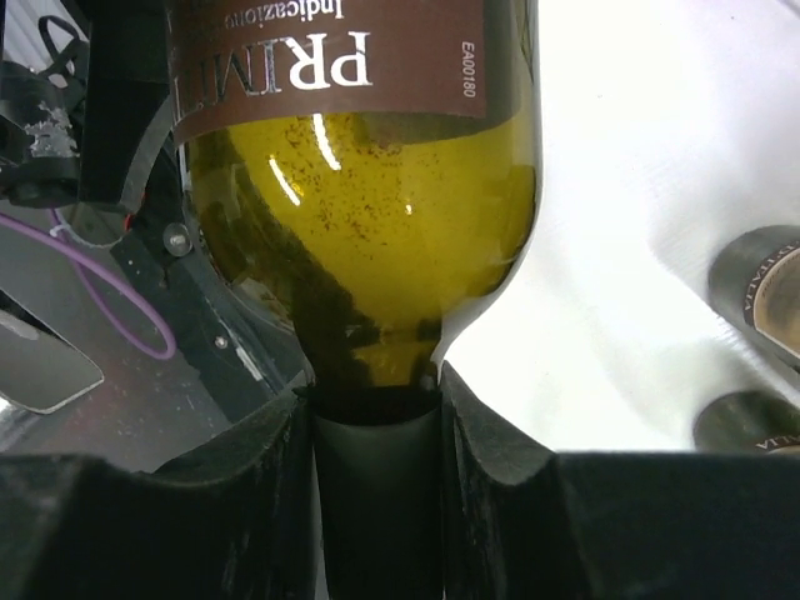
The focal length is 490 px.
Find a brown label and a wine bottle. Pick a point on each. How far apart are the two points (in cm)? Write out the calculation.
Brown label: at (248, 61), depth ~ 7.9 cm
Wine bottle: at (356, 134), depth ~ 7.9 cm
Difference across the image ~ 2.1 cm
Depth difference = 7.9 - 7.9 = 0.0 cm
Straight-line distance = sqrt(difference across the image**2 + depth difference**2) = sqrt(2.1**2 + 0.0**2) = 2.1 cm
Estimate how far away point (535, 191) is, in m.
0.100
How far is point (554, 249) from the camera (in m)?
0.362
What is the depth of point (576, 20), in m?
0.324
